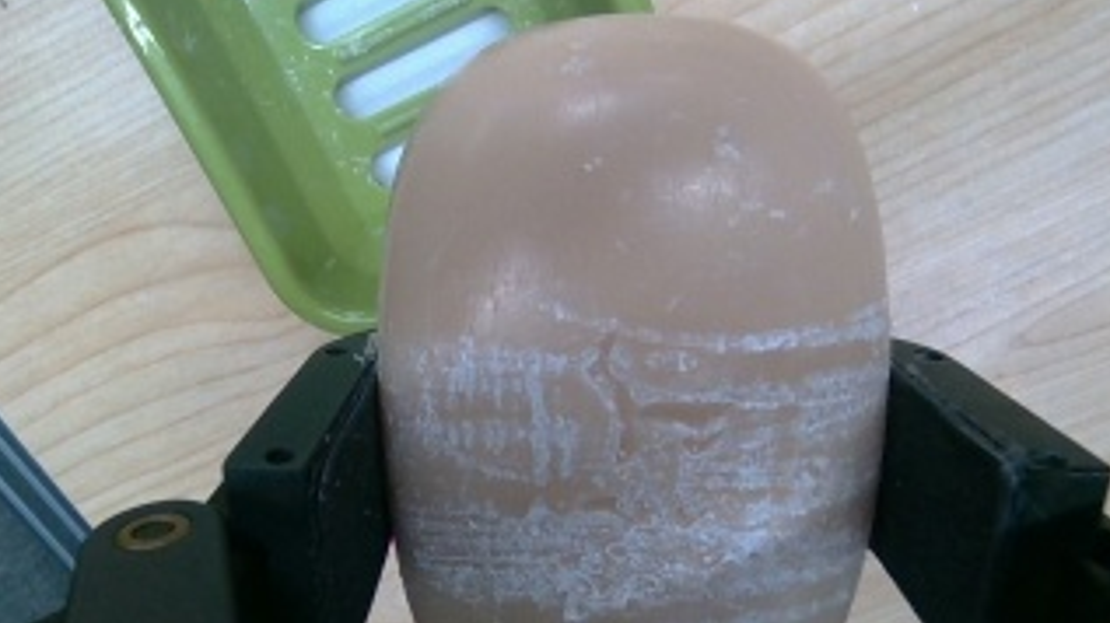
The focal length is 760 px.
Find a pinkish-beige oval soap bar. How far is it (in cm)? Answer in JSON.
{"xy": [635, 292], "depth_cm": 6.2}
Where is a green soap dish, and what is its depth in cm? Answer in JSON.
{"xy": [295, 47], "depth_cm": 17.0}
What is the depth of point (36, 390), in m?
0.207
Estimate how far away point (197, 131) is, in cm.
14.6
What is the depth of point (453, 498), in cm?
7.1
